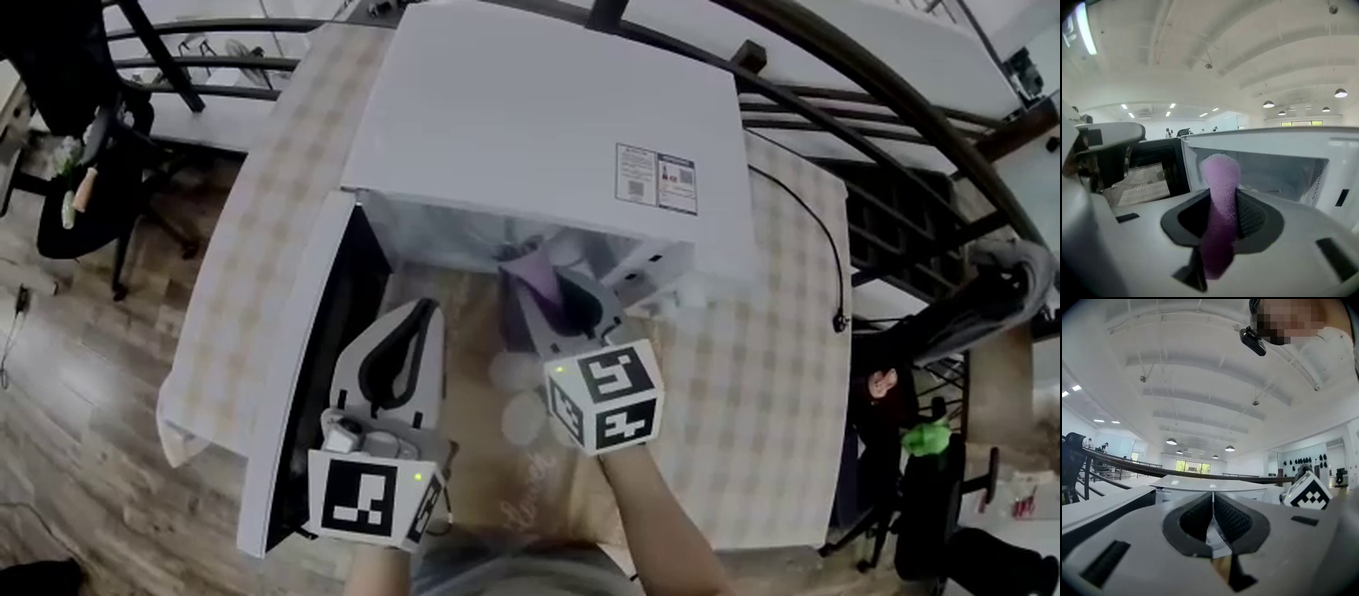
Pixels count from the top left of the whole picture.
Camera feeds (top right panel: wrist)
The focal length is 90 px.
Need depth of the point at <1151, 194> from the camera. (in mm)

241 millimeters

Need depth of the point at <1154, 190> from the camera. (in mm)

243 millimeters

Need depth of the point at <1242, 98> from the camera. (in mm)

4559 millimeters

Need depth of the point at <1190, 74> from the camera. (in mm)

2894 millimeters

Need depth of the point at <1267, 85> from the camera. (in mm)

3300 millimeters

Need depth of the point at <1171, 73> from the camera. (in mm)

2557 millimeters

